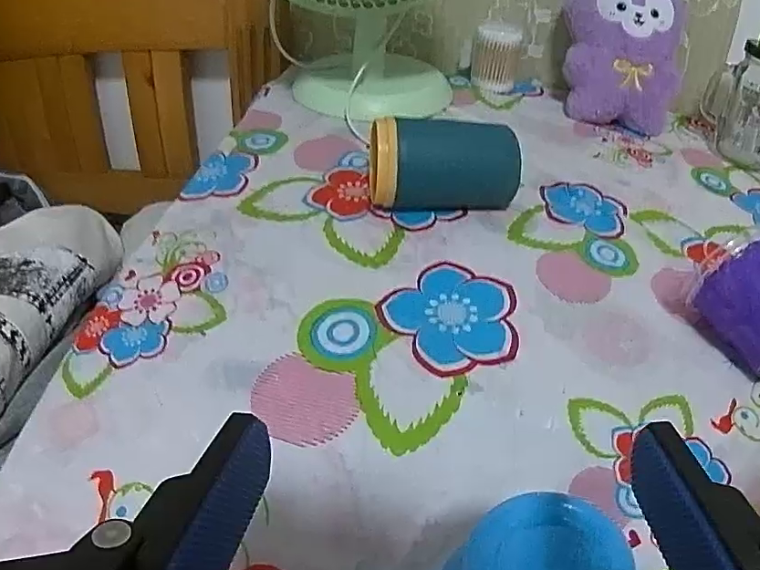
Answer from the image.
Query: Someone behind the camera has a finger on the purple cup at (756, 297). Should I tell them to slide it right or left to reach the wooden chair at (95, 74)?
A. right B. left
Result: B.
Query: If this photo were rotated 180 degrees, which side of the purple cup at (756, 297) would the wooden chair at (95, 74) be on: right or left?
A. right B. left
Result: A.
